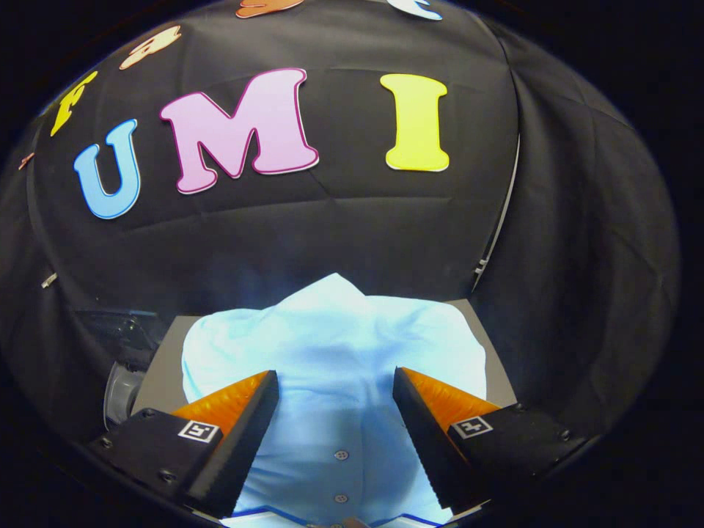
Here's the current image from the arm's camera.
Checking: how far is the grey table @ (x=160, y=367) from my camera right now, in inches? 7.1 in.
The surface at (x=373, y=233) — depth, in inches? 23.2 in.
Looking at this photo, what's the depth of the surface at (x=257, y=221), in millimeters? 539 mm.
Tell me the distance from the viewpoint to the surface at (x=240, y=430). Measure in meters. 0.069 m.
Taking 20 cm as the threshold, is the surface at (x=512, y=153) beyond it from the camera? Yes.
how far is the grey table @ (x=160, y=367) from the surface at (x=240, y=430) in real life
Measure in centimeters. 20.9 cm.
